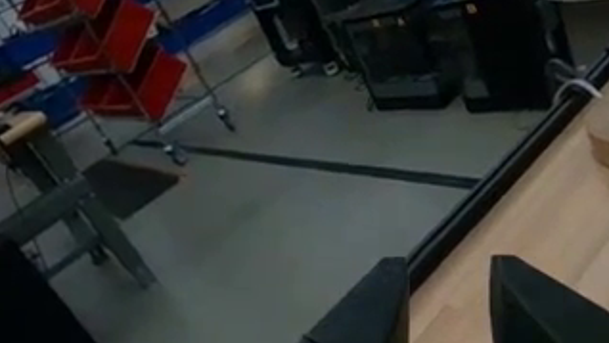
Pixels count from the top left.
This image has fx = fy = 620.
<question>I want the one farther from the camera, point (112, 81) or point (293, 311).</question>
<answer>point (112, 81)</answer>
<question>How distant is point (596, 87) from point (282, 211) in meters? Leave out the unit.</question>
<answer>2.21</answer>
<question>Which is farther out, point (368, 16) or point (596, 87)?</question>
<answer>point (368, 16)</answer>
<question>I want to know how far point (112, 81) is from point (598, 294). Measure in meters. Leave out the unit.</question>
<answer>3.76</answer>
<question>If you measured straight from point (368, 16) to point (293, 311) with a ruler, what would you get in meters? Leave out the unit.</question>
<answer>1.61</answer>
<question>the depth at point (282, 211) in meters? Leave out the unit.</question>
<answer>2.83</answer>
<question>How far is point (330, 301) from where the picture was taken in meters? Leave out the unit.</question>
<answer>2.08</answer>
